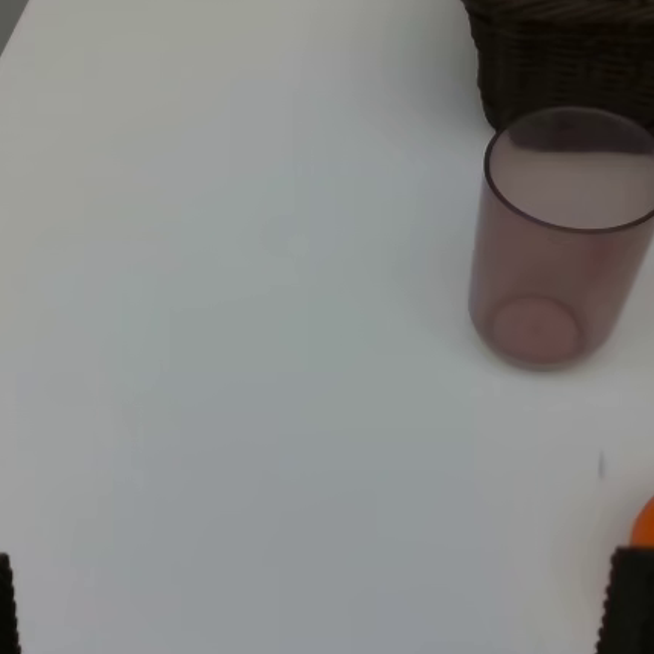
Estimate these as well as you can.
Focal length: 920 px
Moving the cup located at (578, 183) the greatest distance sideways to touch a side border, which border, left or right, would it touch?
Left.
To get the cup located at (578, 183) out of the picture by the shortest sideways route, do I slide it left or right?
Right.
